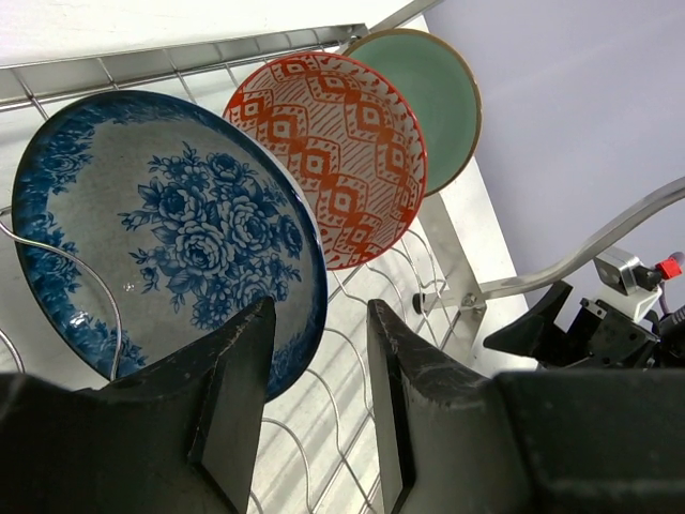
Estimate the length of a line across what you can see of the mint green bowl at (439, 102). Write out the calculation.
Actual span ≈ 10.7 cm
Edge pixels: (388, 30), (466, 164)
Span in pixels = √((466 − 388)² + (164 − 30)²) = 155 px
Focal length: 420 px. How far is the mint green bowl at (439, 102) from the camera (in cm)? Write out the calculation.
Depth = focal length × actual span ÷ span in pixels = 420 × 10.7 ÷ 155 = 29.0 cm
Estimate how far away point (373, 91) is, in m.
0.223
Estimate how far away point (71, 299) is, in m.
0.169
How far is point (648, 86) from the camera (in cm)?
60.3
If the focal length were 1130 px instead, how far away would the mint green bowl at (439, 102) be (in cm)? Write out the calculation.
Depth = focal length × actual span ÷ span in pixels = 1130 × 10.7 ÷ 155 = 78.0 cm
